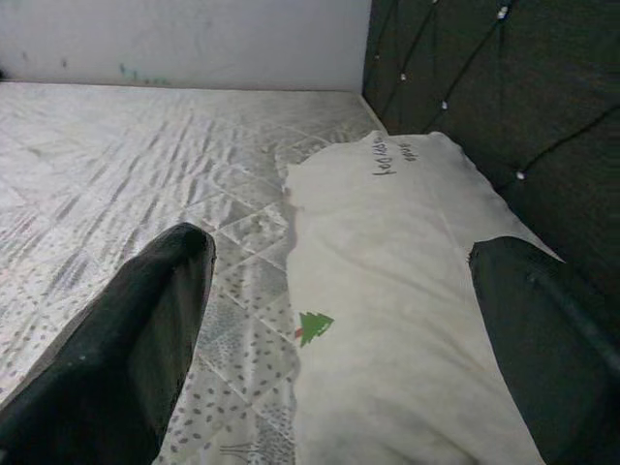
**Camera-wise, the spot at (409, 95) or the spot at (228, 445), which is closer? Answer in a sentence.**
Of the spot at (228, 445) and the spot at (409, 95), the one nearer the lens is the spot at (228, 445).

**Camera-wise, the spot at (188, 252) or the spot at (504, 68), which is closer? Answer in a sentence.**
Of the spot at (504, 68) and the spot at (188, 252), the one nearer the lens is the spot at (188, 252).

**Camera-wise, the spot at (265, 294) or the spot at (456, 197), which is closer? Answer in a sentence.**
Of the spot at (456, 197) and the spot at (265, 294), the one nearer the lens is the spot at (456, 197).

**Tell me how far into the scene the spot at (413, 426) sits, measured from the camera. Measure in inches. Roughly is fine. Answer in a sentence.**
In camera coordinates, the spot at (413, 426) has a depth of 13 inches.

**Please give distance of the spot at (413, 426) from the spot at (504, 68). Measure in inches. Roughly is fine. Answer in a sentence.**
The estimated distance from the spot at (504, 68) to the spot at (413, 426) is 21 inches.

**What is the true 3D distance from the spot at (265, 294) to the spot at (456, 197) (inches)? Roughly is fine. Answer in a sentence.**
The straight-line distance between the spot at (265, 294) and the spot at (456, 197) is 12 inches.

